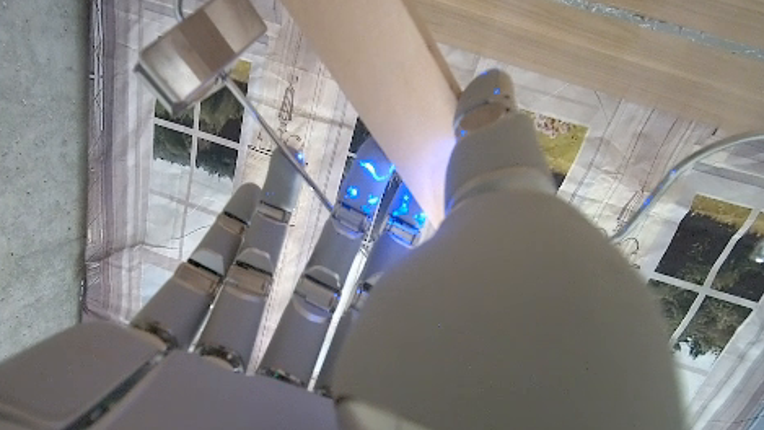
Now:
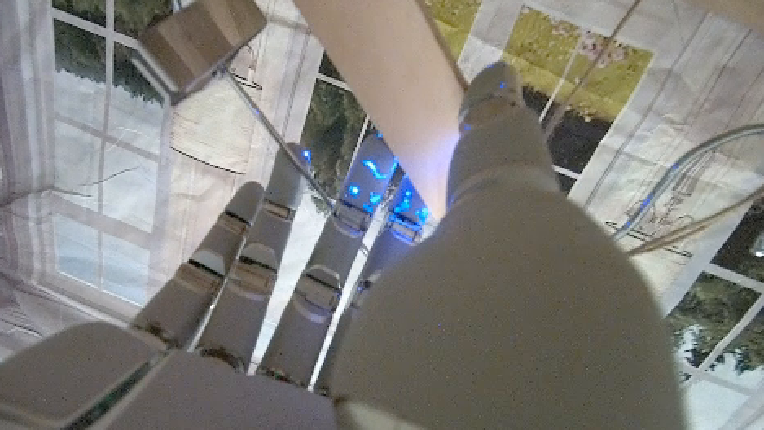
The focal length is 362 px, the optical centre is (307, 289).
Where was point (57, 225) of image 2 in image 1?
[145, 271]
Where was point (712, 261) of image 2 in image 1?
[656, 270]
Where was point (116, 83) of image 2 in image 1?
[198, 165]
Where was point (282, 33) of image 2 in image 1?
[321, 127]
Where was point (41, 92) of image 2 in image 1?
[140, 174]
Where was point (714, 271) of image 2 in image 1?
[659, 277]
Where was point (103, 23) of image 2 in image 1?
[191, 125]
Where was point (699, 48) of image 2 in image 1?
[620, 122]
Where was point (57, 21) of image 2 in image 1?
[157, 126]
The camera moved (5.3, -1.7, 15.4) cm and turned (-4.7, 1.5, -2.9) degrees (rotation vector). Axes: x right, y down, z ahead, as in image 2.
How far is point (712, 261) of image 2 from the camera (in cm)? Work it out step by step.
Same point in image 1: (656, 270)
Lens distortion: small
With the camera's turn undone = (656, 270) rotated by (4.7, -1.5, 2.9) degrees = (641, 258)
Disparity in x = 641 - 712 = -71 px
Pixels from centre = 641 - 307 = 334 px
Depth = (focal length * move right - pixels from centre * move ahead) / disparity = (362 * 5.3 - 334 * 15.4) / (-71) = (1918.6 - 5143.6) / (-71) = -3225 / (-71) = 45.4 cm
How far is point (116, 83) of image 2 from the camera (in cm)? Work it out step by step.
Same point in image 1: (198, 165)
Lens distortion: small, but non-square pixels can throw off triangulation
Depth ≈ 50.0 cm
